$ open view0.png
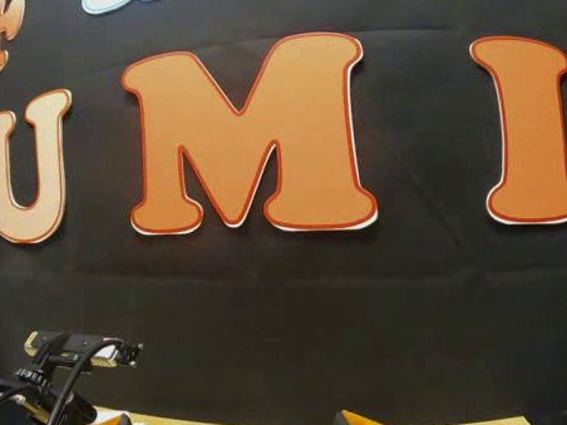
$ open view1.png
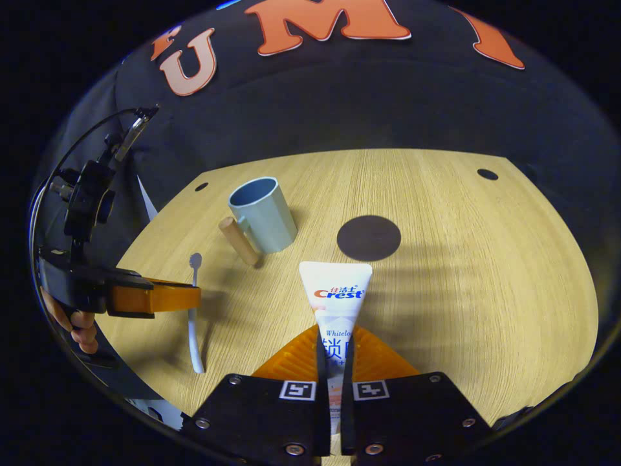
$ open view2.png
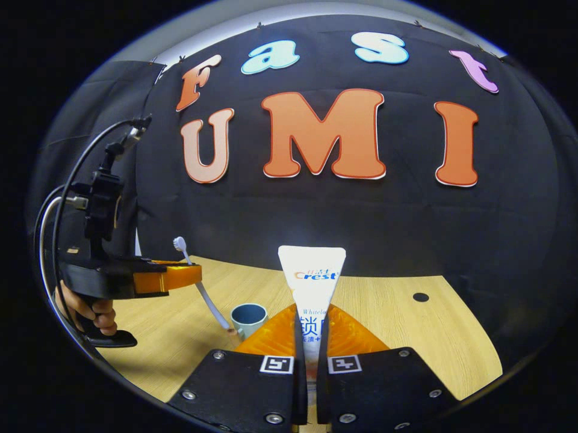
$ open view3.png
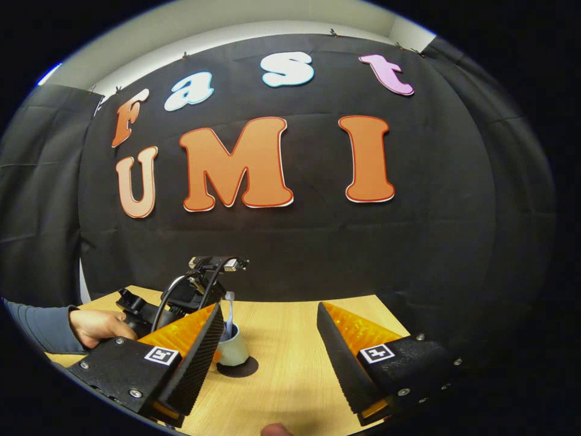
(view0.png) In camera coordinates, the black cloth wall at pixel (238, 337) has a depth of 22.9 inches.
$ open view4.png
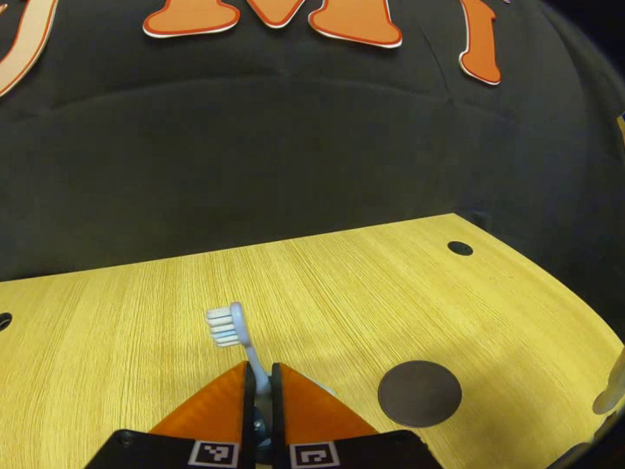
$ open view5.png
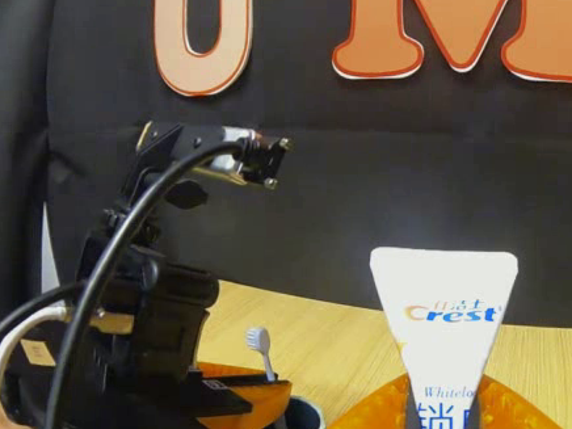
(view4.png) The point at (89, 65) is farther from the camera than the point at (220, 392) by 4.0 inches.
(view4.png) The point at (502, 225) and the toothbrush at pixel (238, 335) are 28.4 inches apart.
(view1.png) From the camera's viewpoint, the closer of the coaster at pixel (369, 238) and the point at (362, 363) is the point at (362, 363).
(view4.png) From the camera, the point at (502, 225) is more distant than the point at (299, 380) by 19.0 inches.
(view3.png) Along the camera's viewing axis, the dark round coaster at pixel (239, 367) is 11.7 inches out.
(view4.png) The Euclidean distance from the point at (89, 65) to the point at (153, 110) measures 4.9 inches.
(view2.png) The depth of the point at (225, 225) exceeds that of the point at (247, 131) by 6.2 inches.
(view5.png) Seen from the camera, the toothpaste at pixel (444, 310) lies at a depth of 5.3 inches.
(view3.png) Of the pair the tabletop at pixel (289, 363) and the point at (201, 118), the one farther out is the point at (201, 118).
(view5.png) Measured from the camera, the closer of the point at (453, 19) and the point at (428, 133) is the point at (453, 19).
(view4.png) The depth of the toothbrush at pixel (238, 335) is 4.8 inches.
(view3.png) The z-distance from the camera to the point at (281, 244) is 22.8 inches.
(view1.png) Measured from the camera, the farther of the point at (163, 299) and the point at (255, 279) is the point at (255, 279).
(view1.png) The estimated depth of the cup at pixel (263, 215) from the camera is 10.0 inches.
